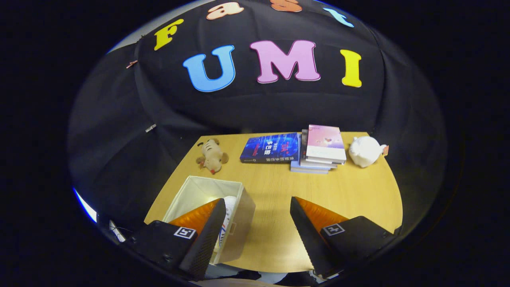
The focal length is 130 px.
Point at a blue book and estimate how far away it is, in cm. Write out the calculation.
Location: (270, 148)
Opposite edges: (243, 149), (299, 147)
Size in pixels = sqrt((299 - 243)**2 + (149 - 147)**2) = 56 px
Physical size ~ 27.1 cm
Depth = focal length * physical size / size in pixels = 130 * 27.1 / 56 = 62.9 cm
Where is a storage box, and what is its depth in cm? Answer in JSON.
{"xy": [187, 195], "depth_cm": 35.8}
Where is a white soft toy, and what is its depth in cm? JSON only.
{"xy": [364, 150], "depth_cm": 41.4}
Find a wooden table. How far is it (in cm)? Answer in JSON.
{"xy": [278, 187], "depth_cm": 48.1}
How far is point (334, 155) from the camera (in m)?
0.437
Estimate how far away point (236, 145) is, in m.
0.779
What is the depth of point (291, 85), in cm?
64.3
